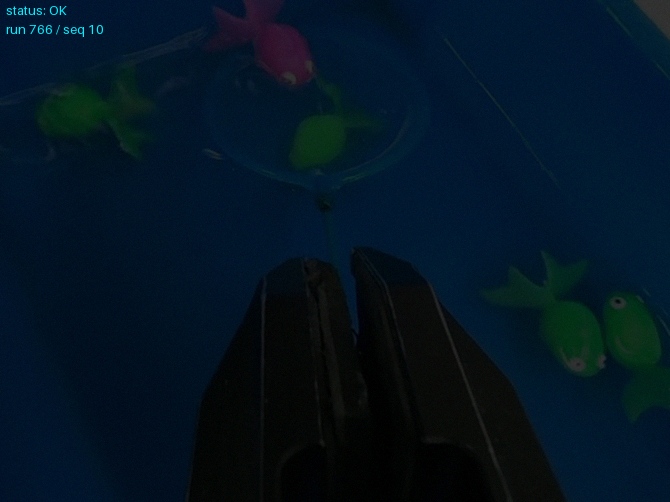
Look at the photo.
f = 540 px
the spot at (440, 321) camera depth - 71 millimeters
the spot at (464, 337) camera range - 69 millimeters
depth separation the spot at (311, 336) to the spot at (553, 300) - 100 millimeters
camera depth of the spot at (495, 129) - 188 millimeters
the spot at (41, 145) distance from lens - 174 millimeters
